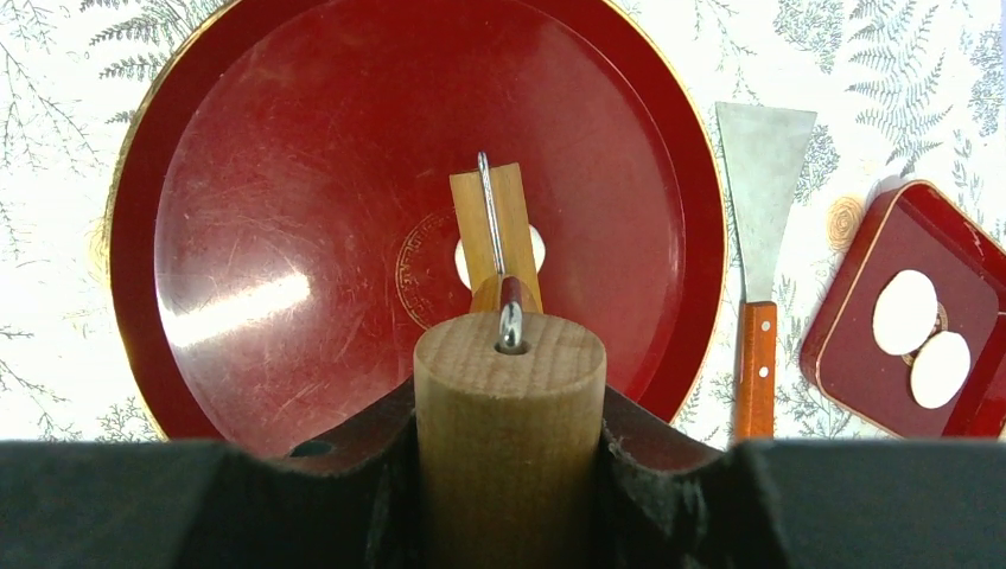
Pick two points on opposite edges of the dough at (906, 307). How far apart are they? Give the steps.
Actual size ≈ 6.6 cm
Edge pixels: (889, 354), (920, 273)
Size in pixels = √((920 − 889)² + (354 − 273)²) = 87 px
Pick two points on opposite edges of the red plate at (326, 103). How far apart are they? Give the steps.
Actual size ≈ 30.1 cm
Edge pixels: (112, 227), (724, 227)
Size in pixels = 724 − 112 = 612 px
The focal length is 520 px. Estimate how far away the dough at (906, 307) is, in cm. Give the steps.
Distance from the camera = focal length × actual size ÷ size in pixels = 520 × 6.6 ÷ 87 = 39.4 cm
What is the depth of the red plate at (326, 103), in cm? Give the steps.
Distance from the camera = focal length × actual size ÷ size in pixels = 520 × 30.1 ÷ 612 = 25.6 cm
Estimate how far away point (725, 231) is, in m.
0.293
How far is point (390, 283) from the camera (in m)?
0.259
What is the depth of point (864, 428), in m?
0.403
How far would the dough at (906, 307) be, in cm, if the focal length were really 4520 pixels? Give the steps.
Distance from the camera = focal length × actual size ÷ size in pixels = 4520 × 6.6 ÷ 87 = 342.9 cm
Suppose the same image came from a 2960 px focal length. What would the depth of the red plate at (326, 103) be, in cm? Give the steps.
Distance from the camera = focal length × actual size ÷ size in pixels = 2960 × 30.1 ÷ 612 = 145.6 cm
